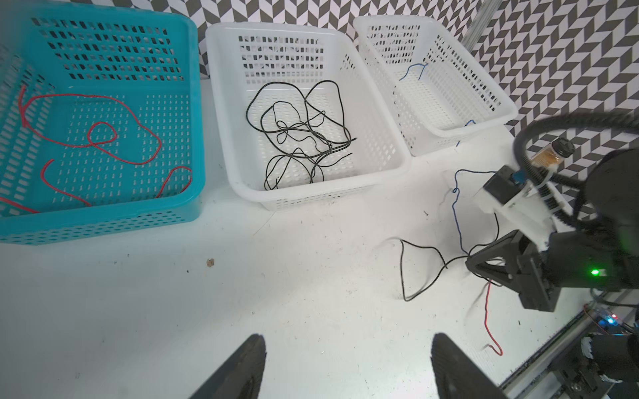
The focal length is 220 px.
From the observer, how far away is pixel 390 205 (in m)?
0.44

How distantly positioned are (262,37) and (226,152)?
0.29 m

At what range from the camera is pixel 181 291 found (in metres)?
0.30

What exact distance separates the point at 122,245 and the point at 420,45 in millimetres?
783

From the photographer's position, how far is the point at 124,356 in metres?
0.25

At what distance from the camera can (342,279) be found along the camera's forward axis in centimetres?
35.8

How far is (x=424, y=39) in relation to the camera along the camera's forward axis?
619mm

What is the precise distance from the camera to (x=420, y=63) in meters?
0.66

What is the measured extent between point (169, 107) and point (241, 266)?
1.064 ft

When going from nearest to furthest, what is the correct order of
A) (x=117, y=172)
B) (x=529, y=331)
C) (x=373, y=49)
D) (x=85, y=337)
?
1. (x=85, y=337)
2. (x=117, y=172)
3. (x=529, y=331)
4. (x=373, y=49)

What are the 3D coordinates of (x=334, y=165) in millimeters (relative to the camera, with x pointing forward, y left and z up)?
(454, 16, 97)

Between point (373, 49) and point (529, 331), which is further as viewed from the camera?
point (373, 49)

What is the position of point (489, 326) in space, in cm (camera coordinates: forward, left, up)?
(37.6, -24.4, -17.0)

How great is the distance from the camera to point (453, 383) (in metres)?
0.07

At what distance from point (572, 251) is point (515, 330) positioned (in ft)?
0.76

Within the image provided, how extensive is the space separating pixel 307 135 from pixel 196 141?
22.5 centimetres

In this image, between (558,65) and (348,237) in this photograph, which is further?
(558,65)

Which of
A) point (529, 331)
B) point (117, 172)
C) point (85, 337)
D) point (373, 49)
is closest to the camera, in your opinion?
point (85, 337)

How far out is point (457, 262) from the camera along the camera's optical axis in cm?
41.6

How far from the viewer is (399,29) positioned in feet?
1.90

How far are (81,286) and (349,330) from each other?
1.114 feet

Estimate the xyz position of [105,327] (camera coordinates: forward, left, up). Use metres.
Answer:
(0.258, 0.276, -0.119)

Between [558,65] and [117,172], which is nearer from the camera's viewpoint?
[117,172]
